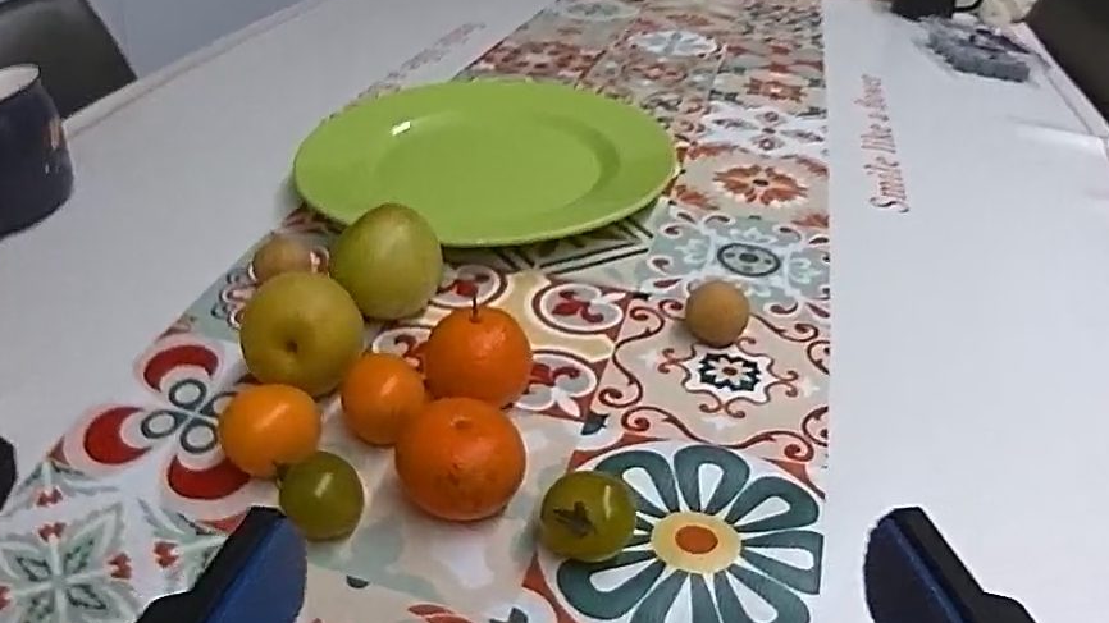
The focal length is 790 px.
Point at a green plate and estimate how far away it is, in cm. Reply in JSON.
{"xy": [506, 164], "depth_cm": 46.5}
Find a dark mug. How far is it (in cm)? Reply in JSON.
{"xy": [8, 169], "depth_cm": 37.6}
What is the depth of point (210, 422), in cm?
28.4
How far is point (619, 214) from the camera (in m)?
0.39
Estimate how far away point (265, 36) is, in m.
0.72
